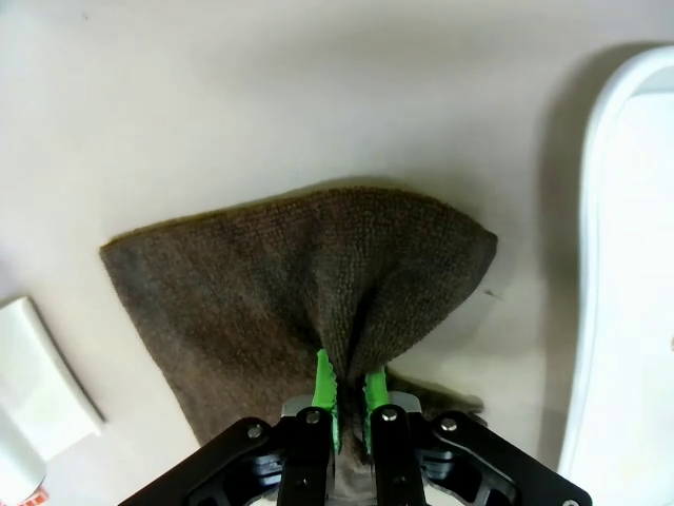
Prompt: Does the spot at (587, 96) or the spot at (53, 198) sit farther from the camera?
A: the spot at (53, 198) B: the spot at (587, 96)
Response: A

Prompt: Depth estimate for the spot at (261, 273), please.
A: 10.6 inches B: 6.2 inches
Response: B

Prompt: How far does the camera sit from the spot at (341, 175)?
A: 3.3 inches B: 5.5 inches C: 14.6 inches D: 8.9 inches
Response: B

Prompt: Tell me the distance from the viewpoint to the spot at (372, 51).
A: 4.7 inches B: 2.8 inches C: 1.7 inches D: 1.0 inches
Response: A

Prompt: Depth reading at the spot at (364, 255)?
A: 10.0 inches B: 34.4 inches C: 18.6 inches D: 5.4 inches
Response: D

